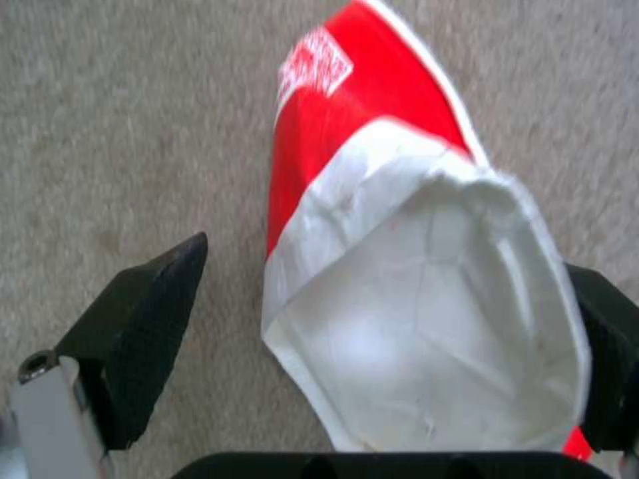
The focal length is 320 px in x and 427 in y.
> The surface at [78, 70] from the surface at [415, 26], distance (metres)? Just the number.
0.153
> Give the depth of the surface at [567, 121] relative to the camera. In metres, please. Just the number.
0.158
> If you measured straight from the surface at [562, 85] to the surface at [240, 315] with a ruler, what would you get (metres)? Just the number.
0.175
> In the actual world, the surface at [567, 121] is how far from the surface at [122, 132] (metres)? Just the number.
0.209
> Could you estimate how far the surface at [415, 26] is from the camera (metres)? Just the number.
0.153
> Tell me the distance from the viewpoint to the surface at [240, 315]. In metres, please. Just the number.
0.147
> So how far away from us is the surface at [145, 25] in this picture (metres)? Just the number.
0.145
